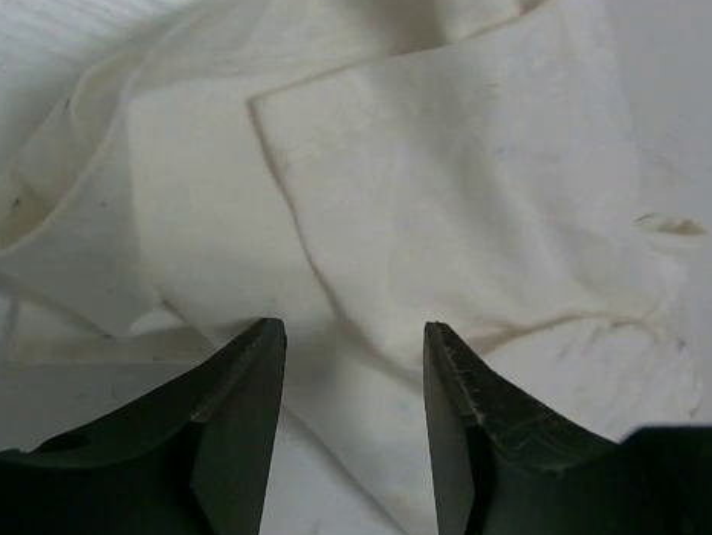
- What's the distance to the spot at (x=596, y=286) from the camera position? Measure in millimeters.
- 244 mm.
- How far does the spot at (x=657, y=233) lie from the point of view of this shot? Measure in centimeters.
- 28.6 cm.
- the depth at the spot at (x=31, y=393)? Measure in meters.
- 0.145 m.
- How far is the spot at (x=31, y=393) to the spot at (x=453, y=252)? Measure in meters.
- 0.130 m.
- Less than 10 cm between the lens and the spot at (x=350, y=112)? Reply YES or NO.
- NO.
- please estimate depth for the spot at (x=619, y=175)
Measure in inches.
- 8.7 in.
